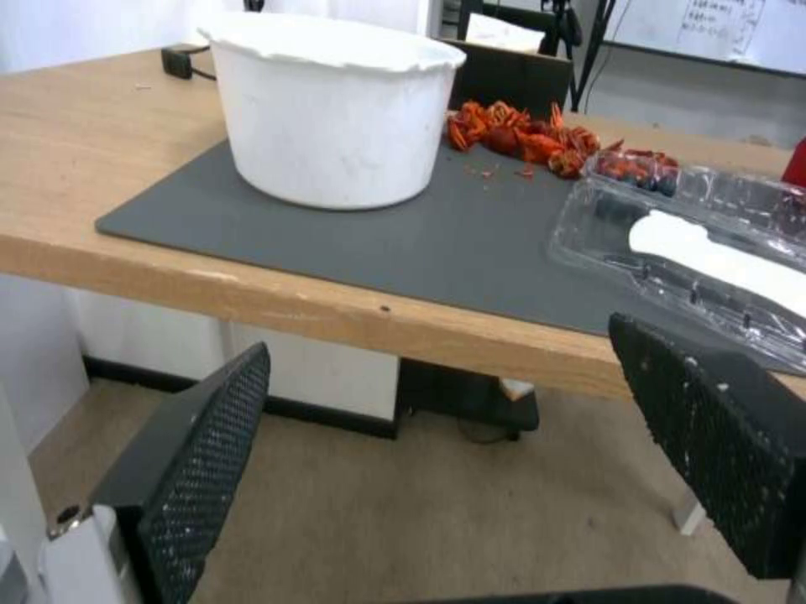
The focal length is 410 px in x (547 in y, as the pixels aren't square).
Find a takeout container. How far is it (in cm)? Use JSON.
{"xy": [334, 103], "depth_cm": 28.1}
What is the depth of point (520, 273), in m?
0.289
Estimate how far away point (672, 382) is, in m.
0.091
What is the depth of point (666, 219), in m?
0.318
